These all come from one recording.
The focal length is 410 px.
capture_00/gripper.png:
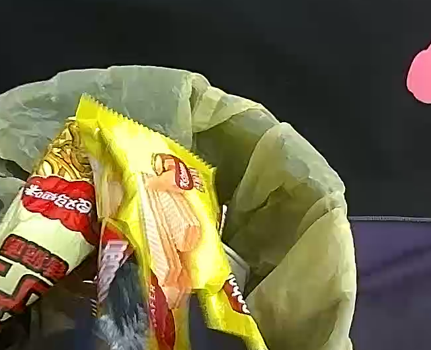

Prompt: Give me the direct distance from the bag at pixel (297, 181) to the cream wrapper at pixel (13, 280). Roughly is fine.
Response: 0.11 m

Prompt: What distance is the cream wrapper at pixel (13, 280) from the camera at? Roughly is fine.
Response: 0.12 m

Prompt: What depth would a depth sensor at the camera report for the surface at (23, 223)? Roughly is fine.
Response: 0.13 m

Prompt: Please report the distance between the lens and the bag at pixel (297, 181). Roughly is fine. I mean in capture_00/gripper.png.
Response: 0.17 m

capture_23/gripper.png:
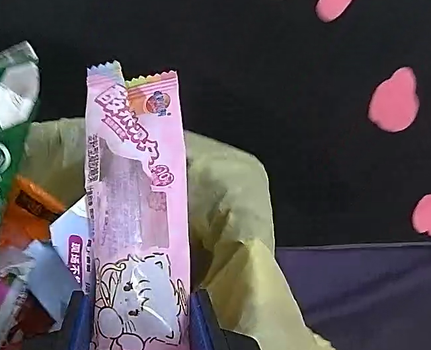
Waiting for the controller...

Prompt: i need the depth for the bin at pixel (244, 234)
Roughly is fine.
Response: 0.17 m

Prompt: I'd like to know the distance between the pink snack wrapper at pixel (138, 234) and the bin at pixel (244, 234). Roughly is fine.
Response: 0.06 m

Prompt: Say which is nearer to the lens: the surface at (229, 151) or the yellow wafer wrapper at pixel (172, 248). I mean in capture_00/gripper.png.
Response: The yellow wafer wrapper at pixel (172, 248)

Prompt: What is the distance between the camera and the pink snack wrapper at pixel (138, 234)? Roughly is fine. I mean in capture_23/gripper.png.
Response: 0.12 m

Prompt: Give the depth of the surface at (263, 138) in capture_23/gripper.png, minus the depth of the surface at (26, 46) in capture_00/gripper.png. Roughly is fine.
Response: 0.09 m

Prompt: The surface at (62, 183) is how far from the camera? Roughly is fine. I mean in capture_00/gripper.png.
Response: 0.14 m

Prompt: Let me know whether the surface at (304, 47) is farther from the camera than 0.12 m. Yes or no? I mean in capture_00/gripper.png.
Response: Yes

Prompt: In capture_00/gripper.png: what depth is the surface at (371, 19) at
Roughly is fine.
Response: 0.28 m

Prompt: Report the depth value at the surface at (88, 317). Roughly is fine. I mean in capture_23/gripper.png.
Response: 0.11 m

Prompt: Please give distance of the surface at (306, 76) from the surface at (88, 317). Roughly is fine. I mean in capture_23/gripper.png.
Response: 0.25 m

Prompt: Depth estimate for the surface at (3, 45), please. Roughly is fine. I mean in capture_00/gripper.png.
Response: 0.22 m

